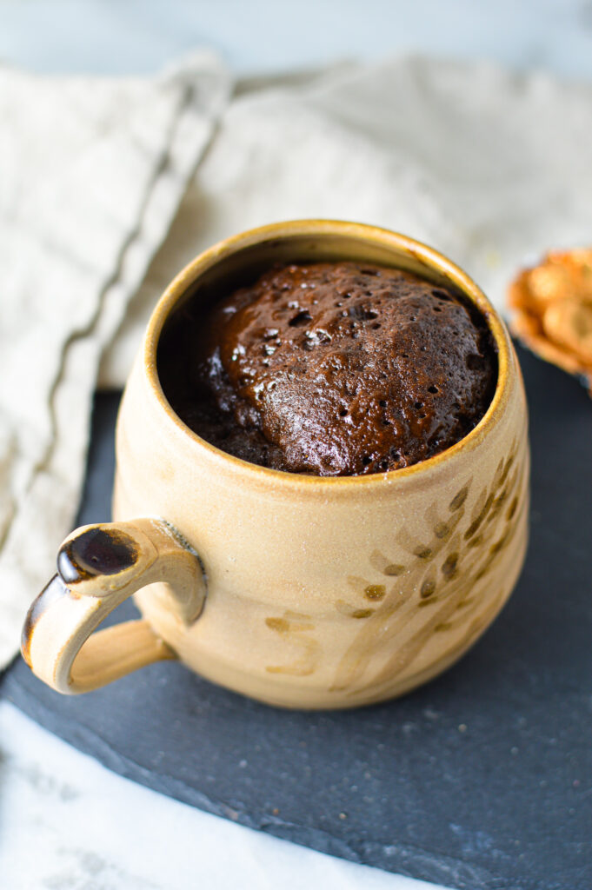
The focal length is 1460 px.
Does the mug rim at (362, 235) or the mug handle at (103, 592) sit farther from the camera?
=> the mug rim
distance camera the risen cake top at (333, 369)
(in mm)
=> 326 mm
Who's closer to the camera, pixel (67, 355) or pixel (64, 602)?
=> pixel (64, 602)
